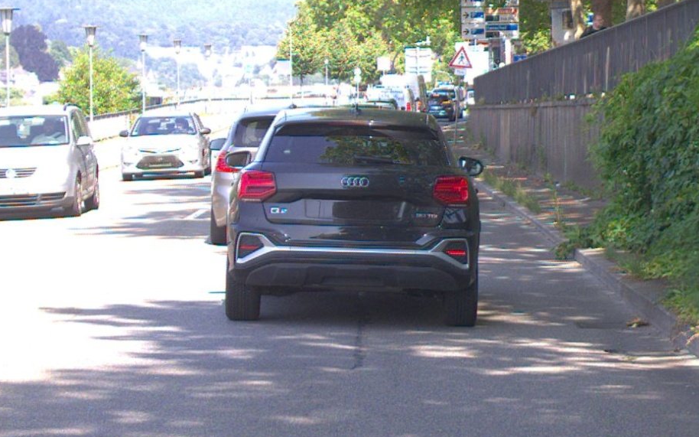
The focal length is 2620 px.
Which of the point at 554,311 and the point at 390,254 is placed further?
the point at 554,311

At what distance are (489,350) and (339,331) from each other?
54.7 inches

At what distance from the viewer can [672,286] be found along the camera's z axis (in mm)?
20748

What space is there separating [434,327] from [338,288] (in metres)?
1.19

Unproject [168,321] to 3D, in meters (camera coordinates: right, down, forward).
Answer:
(-1.28, 0.72, 18.58)

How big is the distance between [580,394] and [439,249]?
12.2ft

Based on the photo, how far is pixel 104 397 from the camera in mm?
13793

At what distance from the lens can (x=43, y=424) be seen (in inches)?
500

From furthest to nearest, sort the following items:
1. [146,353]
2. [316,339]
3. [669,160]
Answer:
1. [669,160]
2. [316,339]
3. [146,353]

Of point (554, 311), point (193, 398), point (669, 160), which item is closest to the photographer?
point (193, 398)

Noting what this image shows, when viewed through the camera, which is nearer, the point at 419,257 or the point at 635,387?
the point at 635,387

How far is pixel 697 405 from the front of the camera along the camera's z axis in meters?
13.6

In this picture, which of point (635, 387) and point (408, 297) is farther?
point (408, 297)

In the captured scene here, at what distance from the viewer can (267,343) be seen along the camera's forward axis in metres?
17.0

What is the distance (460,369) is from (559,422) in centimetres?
280

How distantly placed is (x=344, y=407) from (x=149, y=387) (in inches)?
59.0

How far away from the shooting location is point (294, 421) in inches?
506

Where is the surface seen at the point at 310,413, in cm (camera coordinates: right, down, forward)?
(-19, 97, 1313)

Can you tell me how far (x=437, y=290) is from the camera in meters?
17.7

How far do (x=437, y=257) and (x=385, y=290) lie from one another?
1.49 feet

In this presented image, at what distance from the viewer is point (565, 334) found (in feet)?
59.9

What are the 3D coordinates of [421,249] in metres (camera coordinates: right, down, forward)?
(0.49, 0.20, 17.62)

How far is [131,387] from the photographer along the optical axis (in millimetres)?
14304
